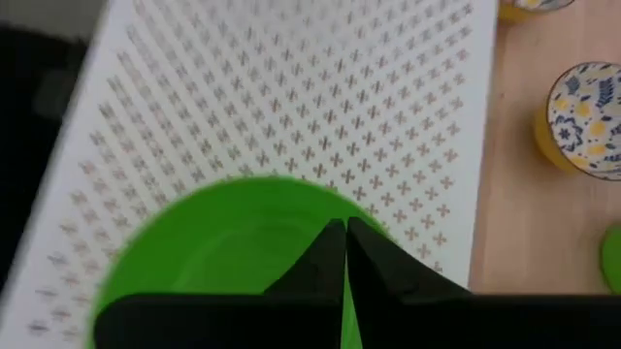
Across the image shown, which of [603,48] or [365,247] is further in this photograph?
[603,48]

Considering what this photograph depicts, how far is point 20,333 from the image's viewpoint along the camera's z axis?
0.491ft

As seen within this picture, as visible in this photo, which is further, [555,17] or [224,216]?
[555,17]

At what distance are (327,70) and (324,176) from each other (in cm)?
6.5

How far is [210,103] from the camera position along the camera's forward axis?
17.7cm

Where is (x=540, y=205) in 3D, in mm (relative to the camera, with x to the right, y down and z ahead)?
(263, 34, 356)

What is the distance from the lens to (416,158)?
0.181 meters

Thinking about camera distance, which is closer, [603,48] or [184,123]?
[184,123]

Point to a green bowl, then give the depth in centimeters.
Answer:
(234, 254), 16.8 centimeters

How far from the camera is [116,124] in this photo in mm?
171

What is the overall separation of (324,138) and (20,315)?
17.6 cm

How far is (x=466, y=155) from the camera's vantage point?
0.184 metres

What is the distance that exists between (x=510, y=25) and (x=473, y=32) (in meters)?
0.265

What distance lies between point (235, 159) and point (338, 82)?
2.96 inches

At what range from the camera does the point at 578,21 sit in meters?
0.401

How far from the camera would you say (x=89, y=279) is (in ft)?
0.514

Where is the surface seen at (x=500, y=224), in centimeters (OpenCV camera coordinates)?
(21.3, 5.5, 35.1)

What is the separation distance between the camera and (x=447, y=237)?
17.5 cm
